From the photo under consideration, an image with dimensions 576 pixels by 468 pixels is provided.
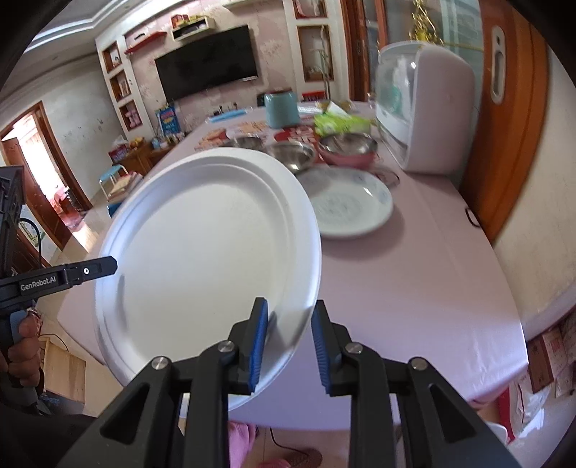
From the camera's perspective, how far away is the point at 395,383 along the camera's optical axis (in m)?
0.063

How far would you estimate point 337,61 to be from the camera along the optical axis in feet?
4.717

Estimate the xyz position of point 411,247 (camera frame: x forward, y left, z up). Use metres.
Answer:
(0.285, -0.177, 0.001)

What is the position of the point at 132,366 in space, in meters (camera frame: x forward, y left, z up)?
(0.125, 0.127, -0.096)

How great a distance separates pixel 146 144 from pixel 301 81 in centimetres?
183.1

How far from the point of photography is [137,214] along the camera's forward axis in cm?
19.6

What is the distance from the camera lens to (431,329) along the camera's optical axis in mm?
204

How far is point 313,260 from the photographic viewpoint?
0.426 feet

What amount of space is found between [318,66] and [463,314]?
2.220 metres

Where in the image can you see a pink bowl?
(347, 151)

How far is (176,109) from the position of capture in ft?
6.373

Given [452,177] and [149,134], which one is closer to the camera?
[452,177]

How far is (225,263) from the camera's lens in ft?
0.524

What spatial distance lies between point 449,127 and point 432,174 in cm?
12.7

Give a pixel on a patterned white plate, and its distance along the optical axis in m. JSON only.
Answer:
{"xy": [351, 205], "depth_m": 0.355}

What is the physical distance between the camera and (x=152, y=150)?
203.4 centimetres

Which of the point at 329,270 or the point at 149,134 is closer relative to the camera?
the point at 329,270

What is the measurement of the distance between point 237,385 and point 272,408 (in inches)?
6.25

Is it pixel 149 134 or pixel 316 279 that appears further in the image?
pixel 149 134
